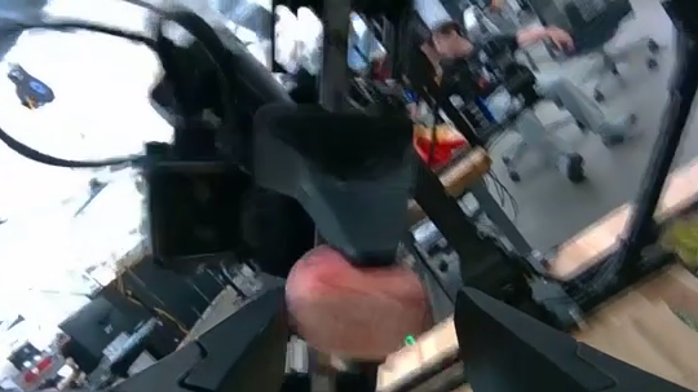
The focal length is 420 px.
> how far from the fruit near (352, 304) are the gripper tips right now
Approx. 0.8 cm
